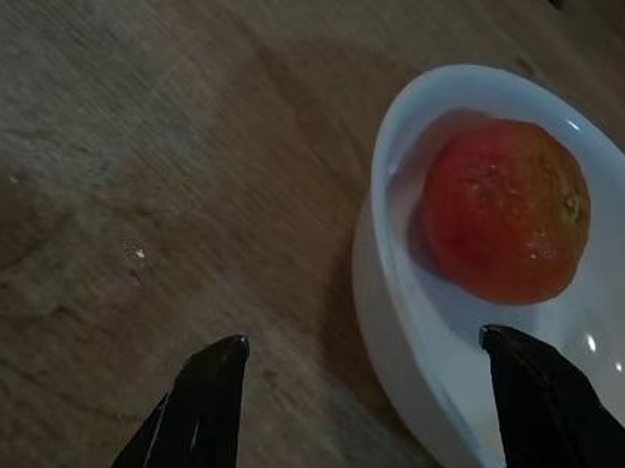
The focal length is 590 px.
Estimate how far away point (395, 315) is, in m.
0.14
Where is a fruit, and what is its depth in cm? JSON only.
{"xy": [506, 195], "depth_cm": 18.0}
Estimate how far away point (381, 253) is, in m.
0.14
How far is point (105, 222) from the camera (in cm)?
15.3
